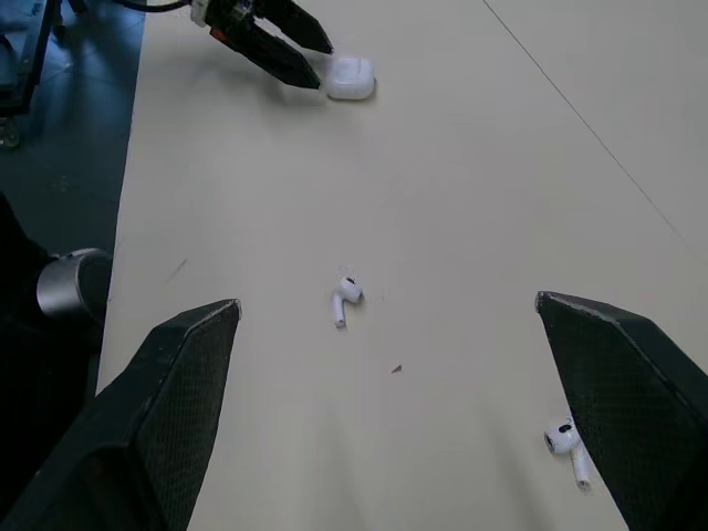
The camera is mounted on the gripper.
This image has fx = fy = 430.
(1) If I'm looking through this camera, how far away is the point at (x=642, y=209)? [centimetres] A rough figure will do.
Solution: Roughly 30 cm
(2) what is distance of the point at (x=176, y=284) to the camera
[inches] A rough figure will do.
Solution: Roughly 10 in
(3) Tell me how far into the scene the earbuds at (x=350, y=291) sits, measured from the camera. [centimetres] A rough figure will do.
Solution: Roughly 26 cm
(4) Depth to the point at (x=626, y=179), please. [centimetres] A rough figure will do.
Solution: Roughly 32 cm
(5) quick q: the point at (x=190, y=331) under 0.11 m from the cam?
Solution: Yes
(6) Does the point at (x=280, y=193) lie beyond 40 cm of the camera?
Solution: No
